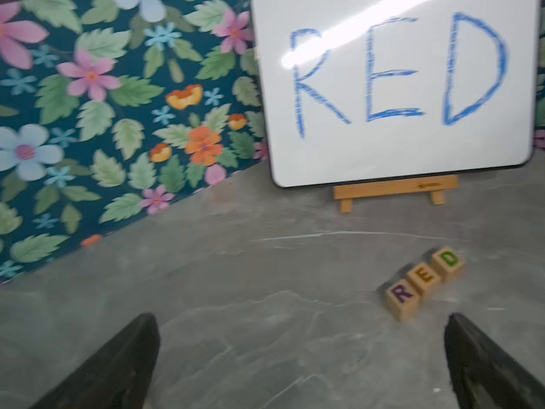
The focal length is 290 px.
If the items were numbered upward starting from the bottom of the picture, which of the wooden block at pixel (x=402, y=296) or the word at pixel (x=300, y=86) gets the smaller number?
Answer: the wooden block
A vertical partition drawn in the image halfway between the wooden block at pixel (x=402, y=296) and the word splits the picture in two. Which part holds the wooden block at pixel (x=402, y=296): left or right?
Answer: right
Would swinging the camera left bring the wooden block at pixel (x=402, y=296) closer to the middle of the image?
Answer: no
